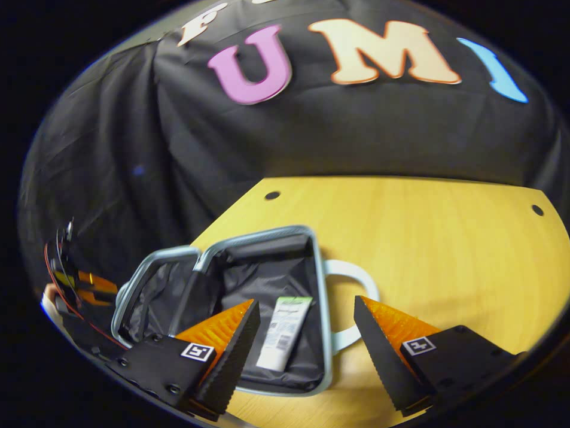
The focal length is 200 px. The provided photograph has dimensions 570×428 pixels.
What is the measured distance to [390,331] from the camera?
3.07 inches

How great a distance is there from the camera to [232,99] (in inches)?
20.31

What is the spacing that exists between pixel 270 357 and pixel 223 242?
0.823ft

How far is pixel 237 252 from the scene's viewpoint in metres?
0.368

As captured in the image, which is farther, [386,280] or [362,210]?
[362,210]

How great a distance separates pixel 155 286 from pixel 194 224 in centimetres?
54.2

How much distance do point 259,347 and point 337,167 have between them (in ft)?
1.846

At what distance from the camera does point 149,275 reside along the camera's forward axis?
363mm

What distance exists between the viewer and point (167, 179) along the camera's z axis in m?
0.727

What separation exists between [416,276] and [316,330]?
0.196m

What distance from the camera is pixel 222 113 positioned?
0.571m

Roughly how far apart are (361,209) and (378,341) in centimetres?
40.7

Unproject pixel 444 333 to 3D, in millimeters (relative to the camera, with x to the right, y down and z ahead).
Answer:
(82, 71, 54)

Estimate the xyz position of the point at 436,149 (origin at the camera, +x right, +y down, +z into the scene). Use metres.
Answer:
(0.412, -0.213, 0.381)

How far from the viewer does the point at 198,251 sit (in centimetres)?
35.4

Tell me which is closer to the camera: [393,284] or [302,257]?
[393,284]

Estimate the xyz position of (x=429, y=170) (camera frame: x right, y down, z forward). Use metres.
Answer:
(0.419, -0.153, 0.432)

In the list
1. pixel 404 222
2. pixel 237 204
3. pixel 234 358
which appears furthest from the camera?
pixel 237 204

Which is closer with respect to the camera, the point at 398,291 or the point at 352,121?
the point at 398,291

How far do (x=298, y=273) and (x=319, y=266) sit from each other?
0.292ft

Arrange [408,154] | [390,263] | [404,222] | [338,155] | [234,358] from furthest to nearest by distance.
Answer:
1. [338,155]
2. [408,154]
3. [404,222]
4. [390,263]
5. [234,358]

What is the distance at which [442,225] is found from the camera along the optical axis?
318 mm

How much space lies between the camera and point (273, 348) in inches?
7.86
